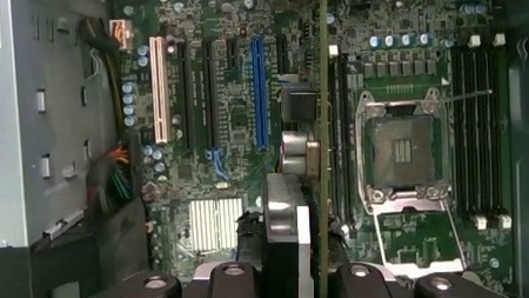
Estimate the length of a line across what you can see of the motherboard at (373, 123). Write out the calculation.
True span ≈ 31.5 cm
Edge pixels: (128, 133), (506, 118)
Span in pixels = √((506 - 128)² + (133 - 118)²) = 378 px
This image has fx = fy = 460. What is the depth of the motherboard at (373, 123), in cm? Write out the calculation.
Depth = focal length × true span / span in pixels = 460 × 31.5 / 378 = 38.3 cm
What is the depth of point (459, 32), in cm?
38.2
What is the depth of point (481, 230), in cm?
38.7
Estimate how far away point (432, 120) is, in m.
0.384
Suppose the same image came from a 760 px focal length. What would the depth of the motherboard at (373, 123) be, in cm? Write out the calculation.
Depth = focal length × true span / span in pixels = 760 × 31.5 / 378 = 63.3 cm
